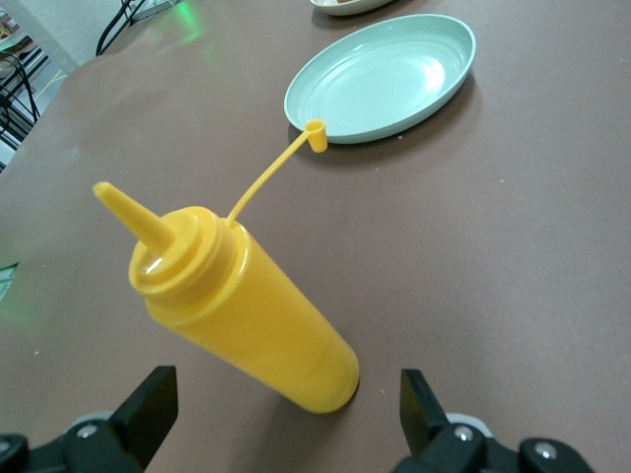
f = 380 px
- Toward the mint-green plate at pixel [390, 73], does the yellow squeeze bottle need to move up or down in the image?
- up
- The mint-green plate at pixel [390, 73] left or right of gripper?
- right
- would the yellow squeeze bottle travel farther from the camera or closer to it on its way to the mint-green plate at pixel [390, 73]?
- farther
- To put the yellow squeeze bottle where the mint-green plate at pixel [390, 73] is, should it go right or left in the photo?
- right
